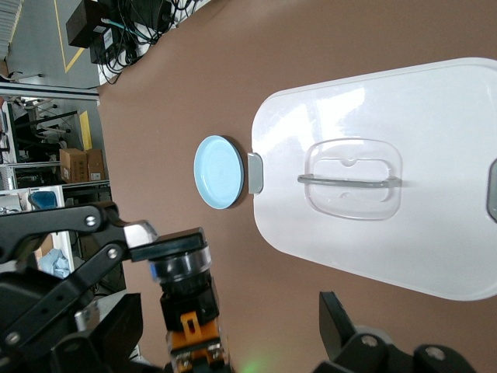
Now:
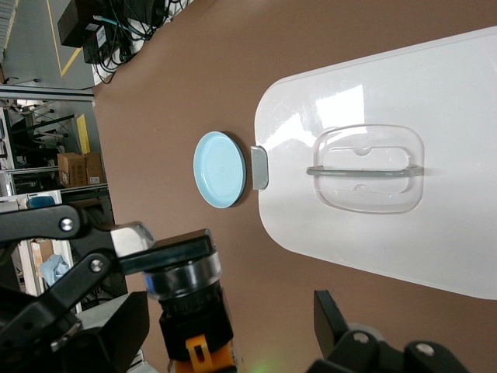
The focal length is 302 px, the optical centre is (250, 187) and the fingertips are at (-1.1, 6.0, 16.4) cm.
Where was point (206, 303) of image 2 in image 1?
[198, 287]
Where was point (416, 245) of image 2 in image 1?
[394, 250]
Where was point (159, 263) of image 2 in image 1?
[161, 253]
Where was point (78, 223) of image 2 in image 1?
[100, 220]
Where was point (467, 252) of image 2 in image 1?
[439, 257]
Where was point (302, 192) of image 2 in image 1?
[294, 197]
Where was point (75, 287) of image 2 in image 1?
[95, 270]
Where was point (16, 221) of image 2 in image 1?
[51, 216]
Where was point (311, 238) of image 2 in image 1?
[300, 240]
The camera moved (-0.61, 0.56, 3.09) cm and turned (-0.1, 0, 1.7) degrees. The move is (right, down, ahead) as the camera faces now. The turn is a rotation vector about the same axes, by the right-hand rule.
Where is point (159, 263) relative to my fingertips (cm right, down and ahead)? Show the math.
Match in image 1: (161, 253)
Lens distortion: small
Without the rotation = (161, 253) rotated by (0.1, 0, -1.7) degrees = (163, 255)
Shift in y = 255 - 263 = -8 px, too small to triangulate
Estimated depth ≈ 14.6 cm
Right of the camera = (x - centre x) × depth / focal length = (159 - 250) × 14.6 / 302 = -4.4 cm
Down from the camera = (y - centre y) × depth / focal length = (263 - 187) × 14.6 / 302 = 3.7 cm
From the fingertips = (right, down, depth) - fingertips = (-4.4, 3.7, 14.6) - (-1.1, 6.0, 16.4) = (-3.3, -2.3, -1.8) cm
Between the fingers? no
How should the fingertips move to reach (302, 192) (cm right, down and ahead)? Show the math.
Match in image 1: (294, 197)
Lens distortion: small
Without the rotation = (294, 197) rotated by (0.1, 0, -1.7) degrees = (294, 195)
Shift in x = 294 - 302 = -8 px, too small to triangulate
Estimated depth ≈ 39.1 cm
Right of the camera = (x - centre x) × depth / focal length = (302 - 250) × 39.1 / 302 = 6.7 cm
Down from the camera = (y - centre y) × depth / focal length = (192 - 187) × 39.1 / 302 = 0.6 cm
From the fingertips = (right, down, depth) - fingertips = (6.7, 0.6, 39.1) - (-1.1, 6.0, 16.4) = (7.8, -5.4, 22.7) cm
Between the fingers? no
